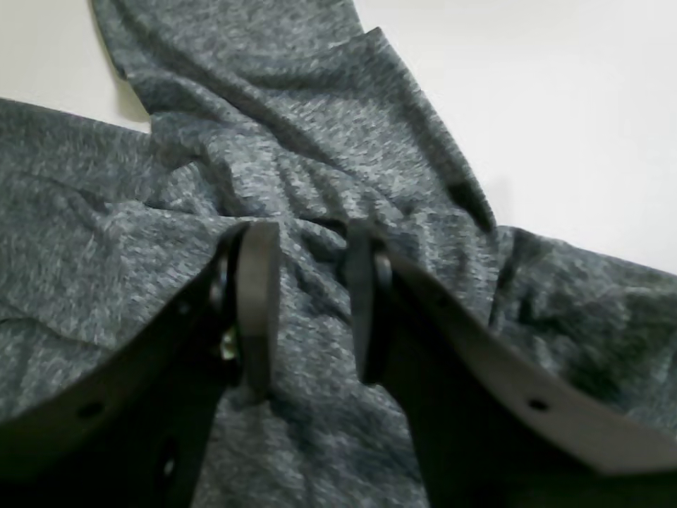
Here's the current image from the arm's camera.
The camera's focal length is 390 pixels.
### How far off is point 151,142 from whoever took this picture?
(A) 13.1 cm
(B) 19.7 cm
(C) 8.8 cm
B

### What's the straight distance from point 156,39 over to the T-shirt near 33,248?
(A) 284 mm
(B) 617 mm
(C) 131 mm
C

